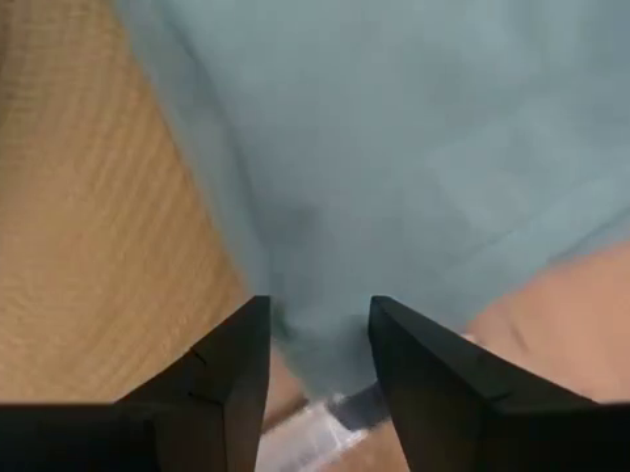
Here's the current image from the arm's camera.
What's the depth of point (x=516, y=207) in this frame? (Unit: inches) 5.5
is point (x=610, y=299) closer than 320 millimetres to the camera Yes
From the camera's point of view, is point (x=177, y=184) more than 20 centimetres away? No
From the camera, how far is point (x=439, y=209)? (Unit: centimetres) 13.4
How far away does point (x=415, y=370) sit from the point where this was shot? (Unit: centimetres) 8.0
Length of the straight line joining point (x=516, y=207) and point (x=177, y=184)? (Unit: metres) 0.106
